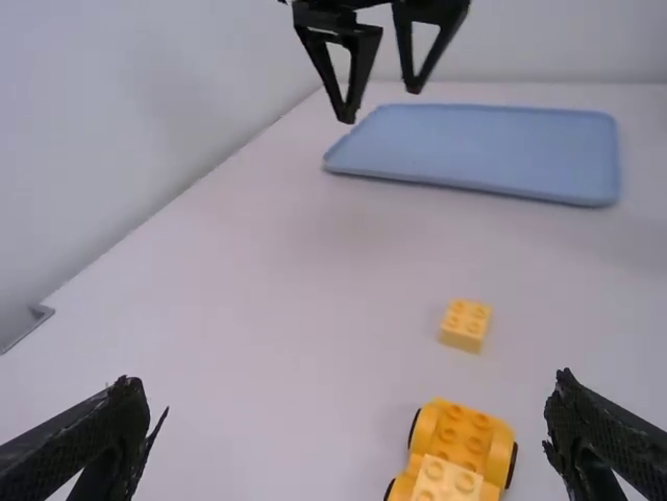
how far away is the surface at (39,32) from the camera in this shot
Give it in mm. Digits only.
405
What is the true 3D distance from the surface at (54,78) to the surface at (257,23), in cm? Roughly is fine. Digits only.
37
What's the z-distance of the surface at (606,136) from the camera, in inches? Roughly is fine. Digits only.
23
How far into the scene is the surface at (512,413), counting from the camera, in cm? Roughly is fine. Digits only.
27
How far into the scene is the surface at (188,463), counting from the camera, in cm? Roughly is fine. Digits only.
27
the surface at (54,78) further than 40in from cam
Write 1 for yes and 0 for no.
0
